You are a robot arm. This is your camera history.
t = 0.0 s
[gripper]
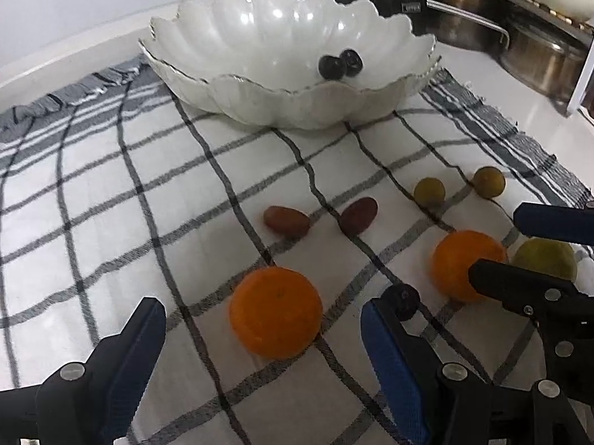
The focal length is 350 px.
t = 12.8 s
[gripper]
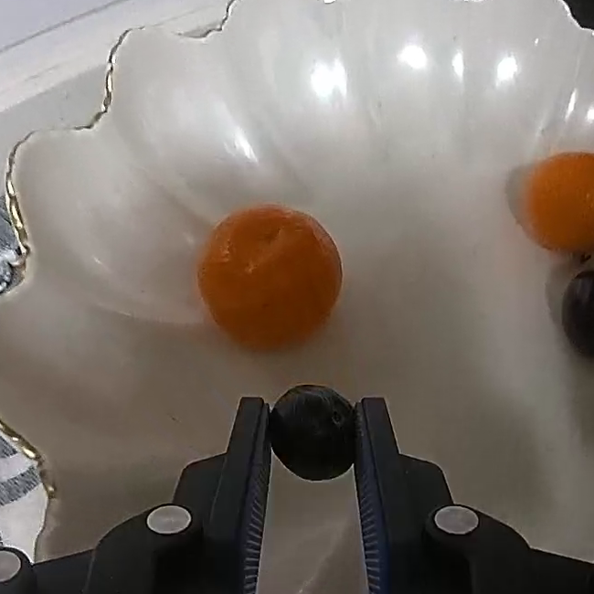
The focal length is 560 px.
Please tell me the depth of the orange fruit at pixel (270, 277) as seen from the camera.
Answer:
about 161 millimeters
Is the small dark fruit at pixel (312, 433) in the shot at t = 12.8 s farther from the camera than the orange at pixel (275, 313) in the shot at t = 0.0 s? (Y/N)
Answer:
N
